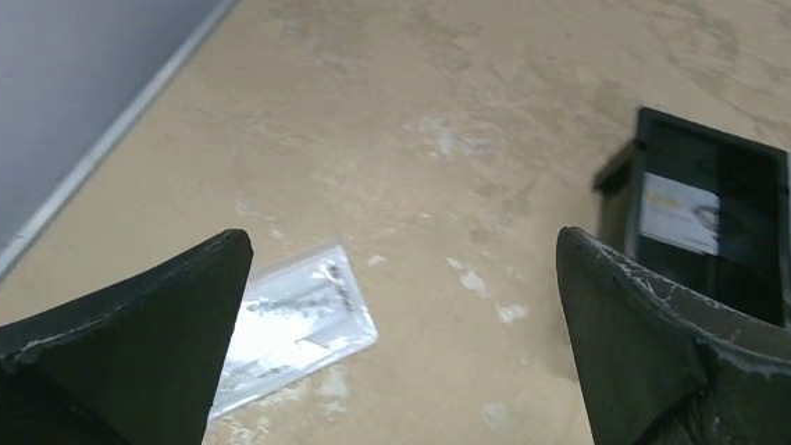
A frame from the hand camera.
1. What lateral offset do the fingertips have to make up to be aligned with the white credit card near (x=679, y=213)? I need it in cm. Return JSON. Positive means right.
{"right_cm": 21.6}
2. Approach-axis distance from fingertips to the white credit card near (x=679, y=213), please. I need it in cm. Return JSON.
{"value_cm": 17.9}
